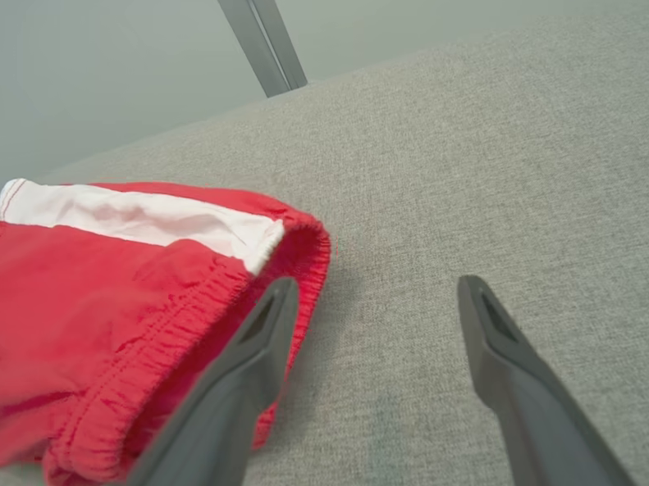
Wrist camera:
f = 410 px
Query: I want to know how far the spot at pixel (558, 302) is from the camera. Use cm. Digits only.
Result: 13.6
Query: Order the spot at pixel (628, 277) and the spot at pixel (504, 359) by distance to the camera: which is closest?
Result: spot at pixel (504, 359)
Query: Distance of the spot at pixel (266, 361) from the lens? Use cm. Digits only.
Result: 8.3
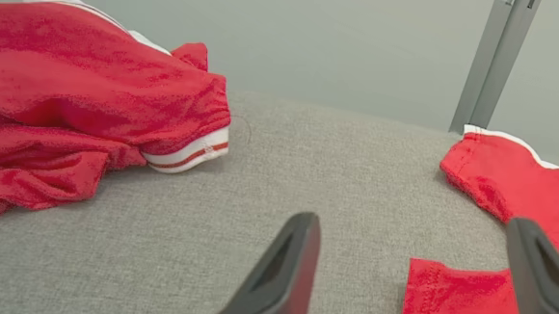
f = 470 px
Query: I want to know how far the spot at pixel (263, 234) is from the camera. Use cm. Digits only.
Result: 27.5
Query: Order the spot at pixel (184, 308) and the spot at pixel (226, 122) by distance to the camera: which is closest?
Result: spot at pixel (184, 308)
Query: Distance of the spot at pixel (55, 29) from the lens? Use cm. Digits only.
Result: 31.2
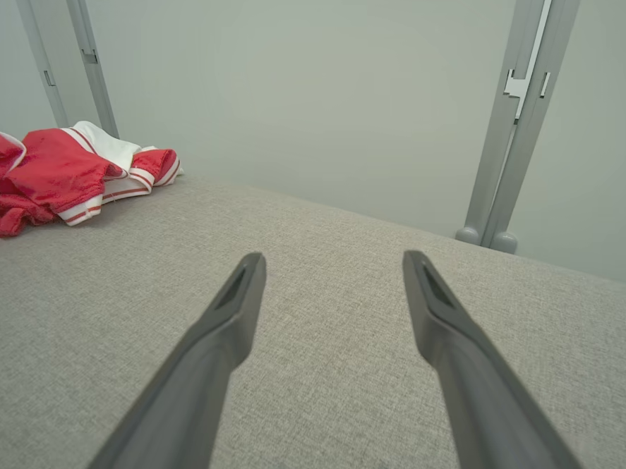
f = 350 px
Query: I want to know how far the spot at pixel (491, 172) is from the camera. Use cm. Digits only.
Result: 54.1
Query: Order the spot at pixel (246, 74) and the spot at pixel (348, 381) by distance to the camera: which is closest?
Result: spot at pixel (348, 381)
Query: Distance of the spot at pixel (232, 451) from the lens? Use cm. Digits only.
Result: 15.6
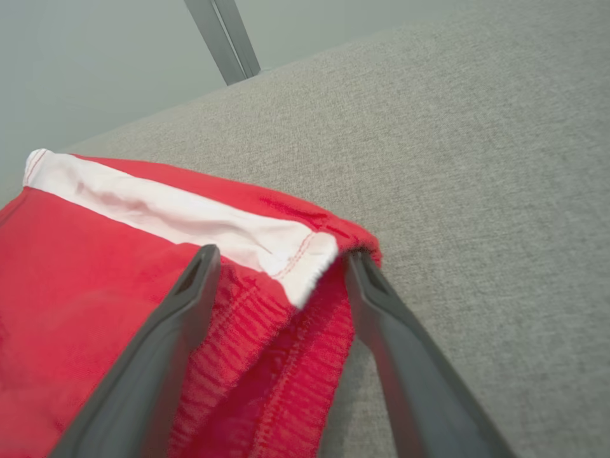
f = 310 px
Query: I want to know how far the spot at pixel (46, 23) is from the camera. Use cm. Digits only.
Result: 44.1
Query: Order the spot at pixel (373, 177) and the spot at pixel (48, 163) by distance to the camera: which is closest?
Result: spot at pixel (373, 177)
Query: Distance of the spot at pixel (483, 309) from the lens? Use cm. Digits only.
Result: 10.8
